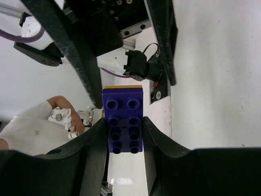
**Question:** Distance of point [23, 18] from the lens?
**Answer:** 0.381 meters or so.

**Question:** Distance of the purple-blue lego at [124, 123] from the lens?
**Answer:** 0.136 meters or so.

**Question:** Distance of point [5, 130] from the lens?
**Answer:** 0.992 meters or so.

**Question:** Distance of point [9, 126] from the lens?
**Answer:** 1.009 meters or so.

